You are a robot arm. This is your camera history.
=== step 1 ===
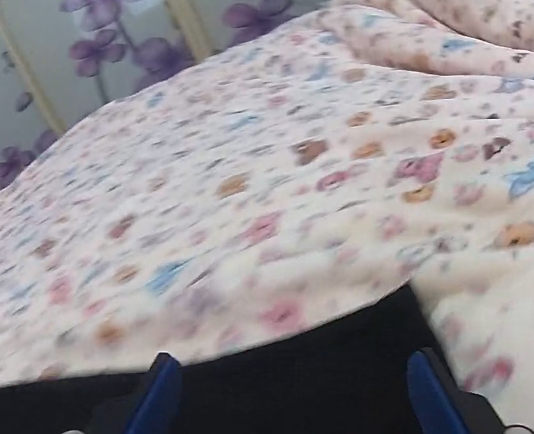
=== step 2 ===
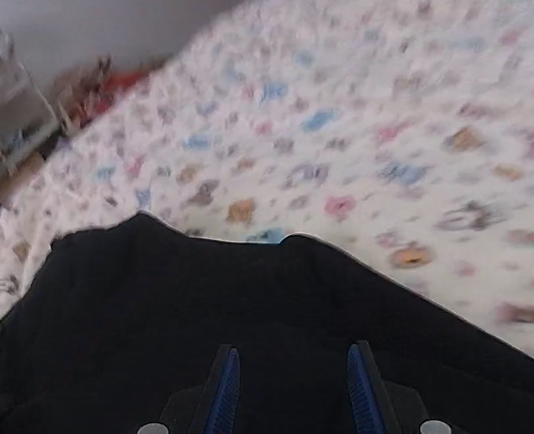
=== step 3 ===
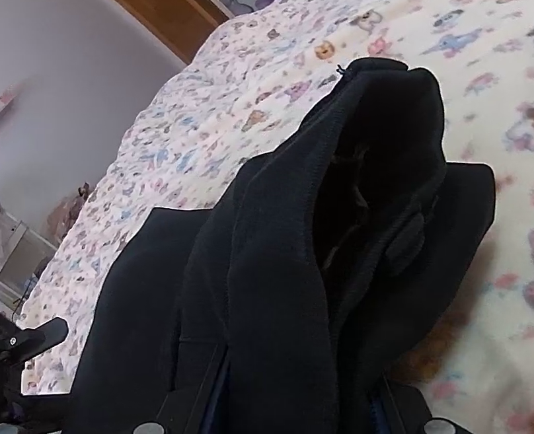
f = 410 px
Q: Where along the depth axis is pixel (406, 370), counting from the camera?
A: 5.0 inches from the camera.
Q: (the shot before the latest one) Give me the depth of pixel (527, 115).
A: Depth: 12.9 inches.
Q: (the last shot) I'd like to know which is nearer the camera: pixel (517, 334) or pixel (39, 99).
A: Pixel (517, 334).
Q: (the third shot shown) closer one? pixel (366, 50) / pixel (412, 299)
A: Pixel (412, 299) is closer to the camera.
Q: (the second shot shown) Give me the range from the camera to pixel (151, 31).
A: About 96.8 inches from the camera.
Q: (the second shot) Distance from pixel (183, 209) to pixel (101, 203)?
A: Around 6.8 inches.
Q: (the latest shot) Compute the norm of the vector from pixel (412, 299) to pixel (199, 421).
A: approx 2.6 inches
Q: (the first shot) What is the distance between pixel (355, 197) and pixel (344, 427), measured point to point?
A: Estimated: 6.6 inches.
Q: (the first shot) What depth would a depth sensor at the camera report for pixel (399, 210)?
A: Roughly 10.2 inches.
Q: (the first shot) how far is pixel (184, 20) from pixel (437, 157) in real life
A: Close to 71.4 inches.
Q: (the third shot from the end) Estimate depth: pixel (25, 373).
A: Roughly 11.9 inches from the viewpoint.
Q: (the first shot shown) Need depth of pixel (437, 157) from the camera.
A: Pixel (437, 157) sits about 10.9 inches away.
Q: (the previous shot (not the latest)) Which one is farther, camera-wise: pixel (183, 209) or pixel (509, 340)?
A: Pixel (183, 209) is further.
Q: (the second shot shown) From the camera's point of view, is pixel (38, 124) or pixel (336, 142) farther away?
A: Farther: pixel (38, 124)
